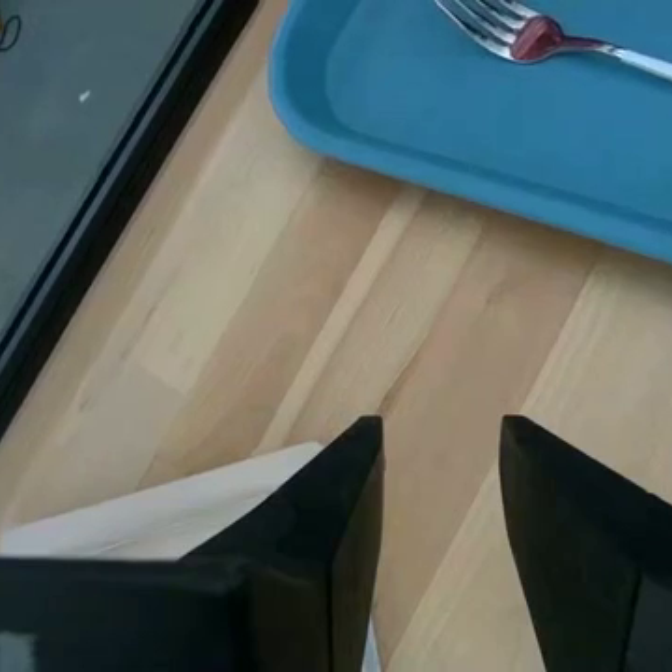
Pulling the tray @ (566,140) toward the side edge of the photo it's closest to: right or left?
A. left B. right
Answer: B. right
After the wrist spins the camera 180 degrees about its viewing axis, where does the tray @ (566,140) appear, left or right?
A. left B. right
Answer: A. left
